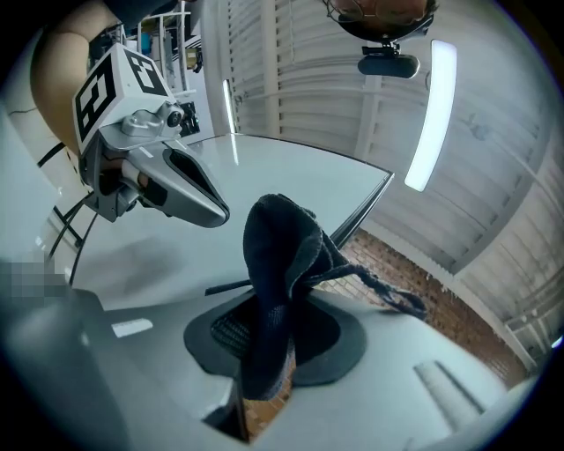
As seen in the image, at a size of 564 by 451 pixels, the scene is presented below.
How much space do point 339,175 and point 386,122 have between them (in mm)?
1328

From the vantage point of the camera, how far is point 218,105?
2.32 meters

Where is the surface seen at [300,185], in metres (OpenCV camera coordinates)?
(0.045, -0.077, 0.272)

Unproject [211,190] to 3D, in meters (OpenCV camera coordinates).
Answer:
(-0.068, -0.031, 0.122)

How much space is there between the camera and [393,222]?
4.267 ft

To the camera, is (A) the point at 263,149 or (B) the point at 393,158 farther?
(B) the point at 393,158

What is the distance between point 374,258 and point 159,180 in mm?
1369

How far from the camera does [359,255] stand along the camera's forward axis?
3.438ft

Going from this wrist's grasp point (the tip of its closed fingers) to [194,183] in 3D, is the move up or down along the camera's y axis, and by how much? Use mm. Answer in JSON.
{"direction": "up", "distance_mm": 87}

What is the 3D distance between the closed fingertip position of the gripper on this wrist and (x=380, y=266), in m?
1.26

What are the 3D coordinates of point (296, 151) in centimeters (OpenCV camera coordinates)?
(6.4, -25.8, 44.8)

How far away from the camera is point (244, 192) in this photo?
0.865 feet

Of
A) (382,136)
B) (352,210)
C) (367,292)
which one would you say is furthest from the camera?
(382,136)

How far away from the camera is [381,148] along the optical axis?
104.8 cm

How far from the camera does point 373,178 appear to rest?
29.6 cm

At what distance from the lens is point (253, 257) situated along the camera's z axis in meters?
0.10

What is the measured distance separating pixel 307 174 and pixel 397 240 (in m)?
1.47

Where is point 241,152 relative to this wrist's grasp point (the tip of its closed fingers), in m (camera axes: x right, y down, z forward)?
(-0.139, -0.320, 0.364)

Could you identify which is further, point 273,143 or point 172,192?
point 273,143

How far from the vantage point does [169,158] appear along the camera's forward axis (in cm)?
9.8

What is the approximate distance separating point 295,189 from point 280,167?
0.384ft

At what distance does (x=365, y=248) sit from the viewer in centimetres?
108.6

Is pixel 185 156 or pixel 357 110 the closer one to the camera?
pixel 185 156

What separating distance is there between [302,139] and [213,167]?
5.783 ft

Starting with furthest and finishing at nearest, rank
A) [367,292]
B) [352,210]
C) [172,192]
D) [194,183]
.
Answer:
[367,292], [352,210], [194,183], [172,192]

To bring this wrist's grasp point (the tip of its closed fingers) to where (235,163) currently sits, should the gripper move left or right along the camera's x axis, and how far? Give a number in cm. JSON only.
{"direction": "left", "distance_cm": 13.0}

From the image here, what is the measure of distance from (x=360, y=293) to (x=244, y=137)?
51.12 inches
